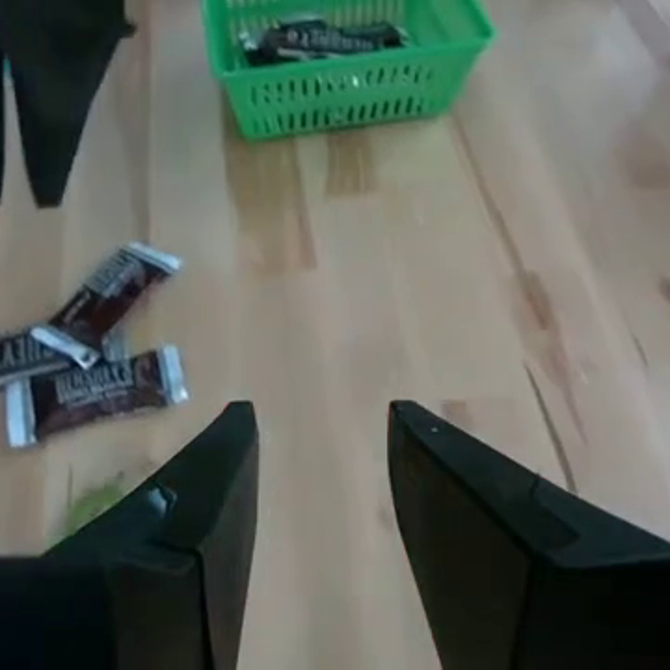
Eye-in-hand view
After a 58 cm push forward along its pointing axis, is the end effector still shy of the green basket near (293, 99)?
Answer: no
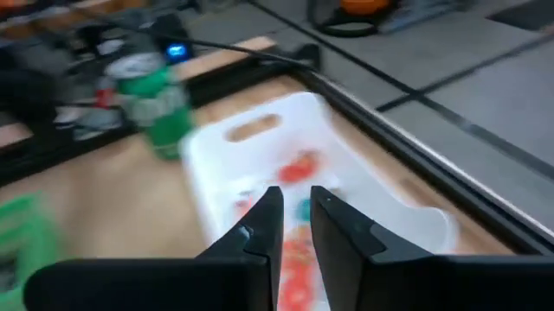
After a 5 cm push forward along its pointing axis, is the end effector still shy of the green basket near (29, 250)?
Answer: yes
